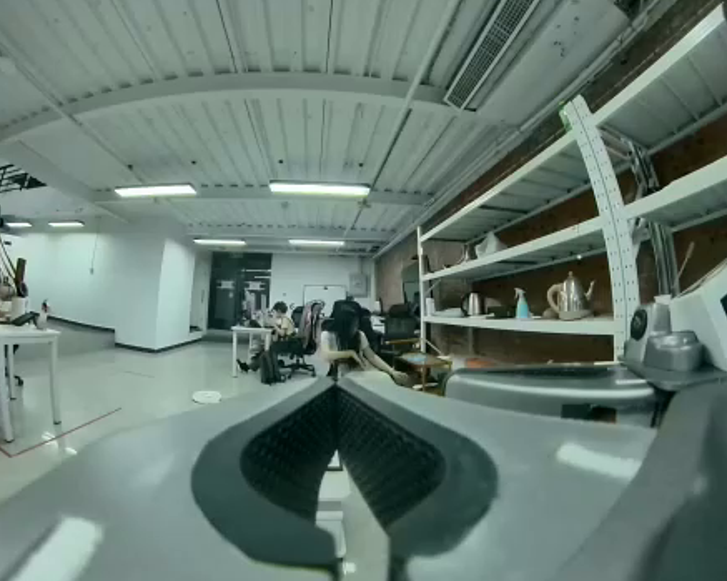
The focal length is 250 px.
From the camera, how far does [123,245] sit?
3.71 metres

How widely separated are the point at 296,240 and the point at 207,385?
3281mm

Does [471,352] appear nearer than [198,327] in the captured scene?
Yes

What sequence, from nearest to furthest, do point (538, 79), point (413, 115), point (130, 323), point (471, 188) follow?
point (538, 79), point (413, 115), point (471, 188), point (130, 323)

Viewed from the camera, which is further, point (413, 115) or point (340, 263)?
point (340, 263)

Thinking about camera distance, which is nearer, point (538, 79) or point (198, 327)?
point (538, 79)

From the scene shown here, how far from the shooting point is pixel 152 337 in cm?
381.0

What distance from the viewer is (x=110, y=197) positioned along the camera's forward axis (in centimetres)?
271.2

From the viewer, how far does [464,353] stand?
9.354 feet

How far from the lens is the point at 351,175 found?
10.212 feet

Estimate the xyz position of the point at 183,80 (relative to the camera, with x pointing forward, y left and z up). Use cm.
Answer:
(122.9, 137.5, 160.8)

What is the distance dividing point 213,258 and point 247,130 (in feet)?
14.53

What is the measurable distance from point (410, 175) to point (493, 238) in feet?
5.56

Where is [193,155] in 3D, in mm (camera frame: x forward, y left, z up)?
(2297, 2012, 1576)

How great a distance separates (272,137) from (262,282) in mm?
4096

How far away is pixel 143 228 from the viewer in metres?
3.85

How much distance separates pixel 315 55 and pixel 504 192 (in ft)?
5.36

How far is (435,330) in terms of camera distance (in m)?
3.57

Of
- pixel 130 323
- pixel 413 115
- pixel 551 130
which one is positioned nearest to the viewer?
pixel 551 130

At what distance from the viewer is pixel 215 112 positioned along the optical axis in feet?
5.56

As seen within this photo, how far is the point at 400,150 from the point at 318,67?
1.40 meters

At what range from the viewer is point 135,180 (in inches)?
102.03

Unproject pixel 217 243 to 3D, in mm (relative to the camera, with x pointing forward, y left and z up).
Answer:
(5183, 3420, 1030)
